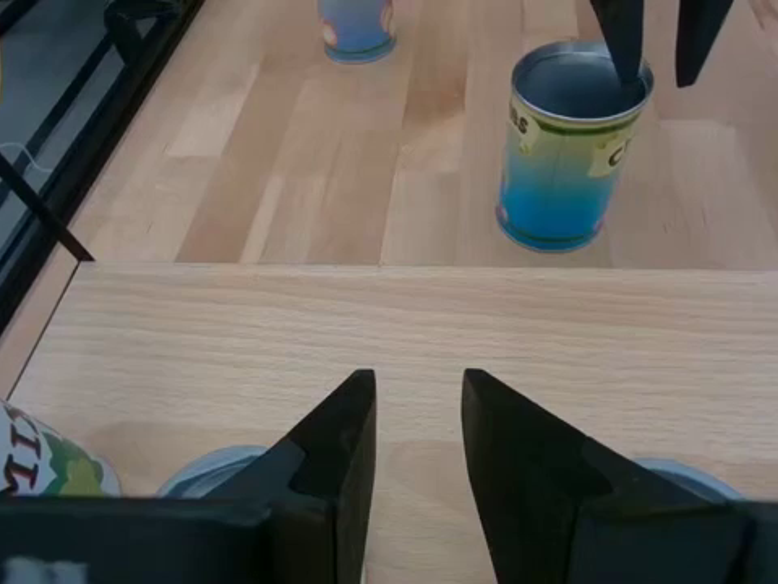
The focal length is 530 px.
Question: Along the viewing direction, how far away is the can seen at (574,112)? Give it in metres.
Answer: 0.257 meters

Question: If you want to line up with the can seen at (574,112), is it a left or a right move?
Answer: right

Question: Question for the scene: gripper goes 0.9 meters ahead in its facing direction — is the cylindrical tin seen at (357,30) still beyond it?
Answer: no

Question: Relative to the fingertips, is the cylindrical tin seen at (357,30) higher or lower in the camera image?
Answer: higher

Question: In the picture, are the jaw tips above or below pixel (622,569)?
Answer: above

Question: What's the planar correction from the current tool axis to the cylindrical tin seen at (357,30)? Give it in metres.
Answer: left: 0.021 meters / up: 0.117 meters

